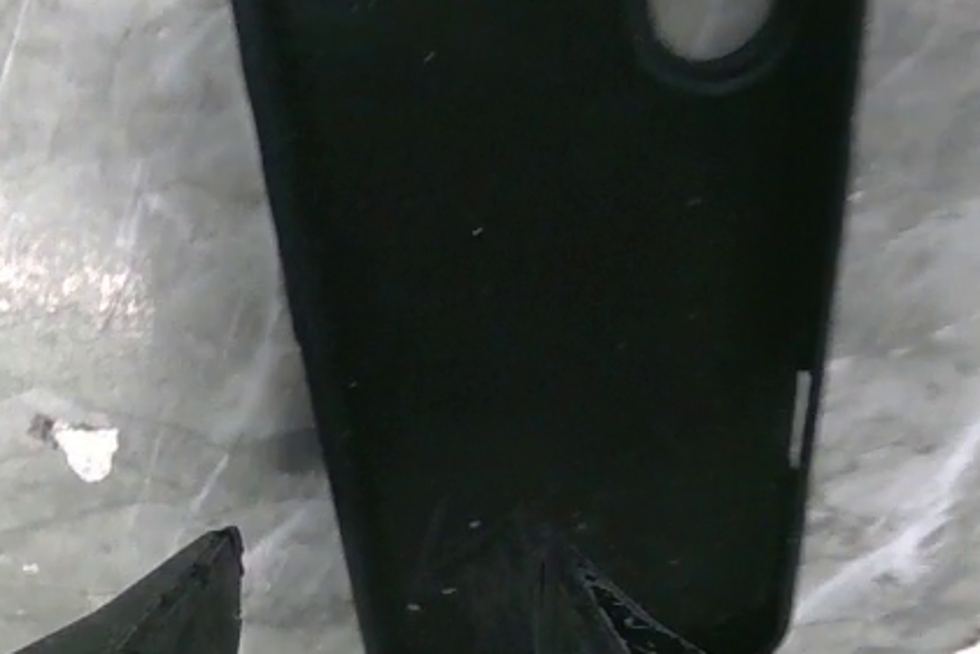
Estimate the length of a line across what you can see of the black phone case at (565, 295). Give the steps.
Real size ≈ 8.2 cm
Edges: (289, 295), (829, 295)
Apparent size = 829 − 289 = 540 px
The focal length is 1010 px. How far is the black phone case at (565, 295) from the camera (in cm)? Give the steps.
Distance = focal length × real size / apparent size = 1010 × 8.2 / 540 = 15.3 cm
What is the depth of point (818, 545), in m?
0.18
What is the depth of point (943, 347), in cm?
16.2
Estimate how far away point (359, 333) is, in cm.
15.1
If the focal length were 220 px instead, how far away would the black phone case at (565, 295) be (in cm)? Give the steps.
Distance = focal length × real size / apparent size = 220 × 8.2 / 540 = 3.3 cm
